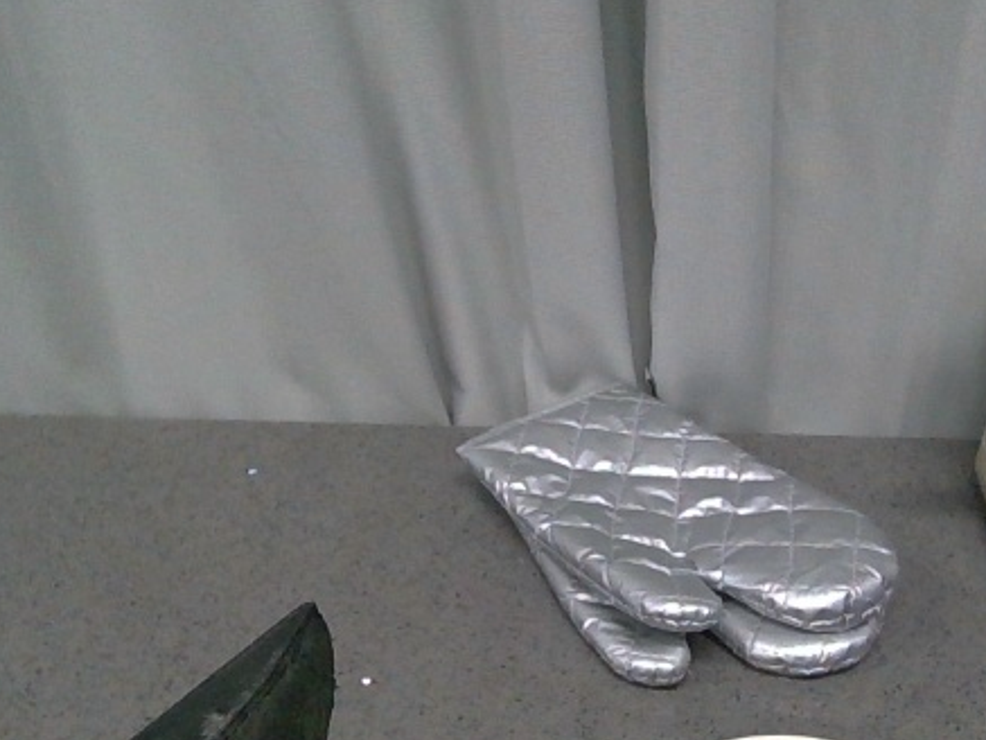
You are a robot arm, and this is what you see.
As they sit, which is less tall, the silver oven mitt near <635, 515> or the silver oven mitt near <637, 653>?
silver oven mitt near <637, 653>
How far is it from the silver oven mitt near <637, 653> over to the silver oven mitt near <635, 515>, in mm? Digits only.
102
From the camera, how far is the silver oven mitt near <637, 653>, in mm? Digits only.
466
